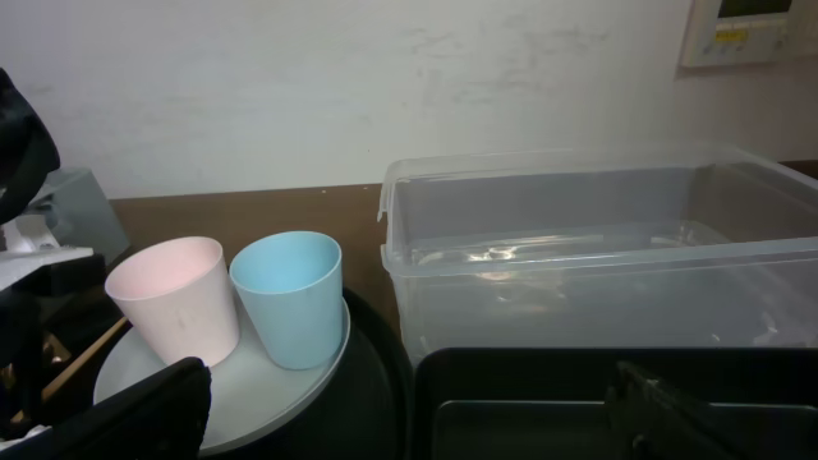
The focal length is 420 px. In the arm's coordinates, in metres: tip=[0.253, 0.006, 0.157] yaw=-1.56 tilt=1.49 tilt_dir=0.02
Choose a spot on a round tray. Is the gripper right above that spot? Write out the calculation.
Round tray: pixel (262, 394)
Going straight down, the gripper lands: below the picture
Error right in the picture ~ -0.118 m
Error up in the picture ~ 0.134 m
Picture right, in the arm's axes = (cos(yaw), sin(yaw)) = (cos(-1.56), sin(-1.56)) = (0.011, -1.000)
Picture up, in the arm's axes = (-sin(yaw), cos(yaw)) = (1.000, 0.011)
Move = error right * picture right + error up * picture up = -0.118 * (0.011, -1.000) + 0.134 * (1.000, 0.011) = (0.133, 0.119) m
New position = tip + move = (0.253, 0.006) + (0.133, 0.119) = (0.386, 0.125) m
Distance to move = sqrt(0.133**2 + 0.119**2) = 0.178 m
Lined up (within 0.02 m)? 0.178 >= 0.02, so no
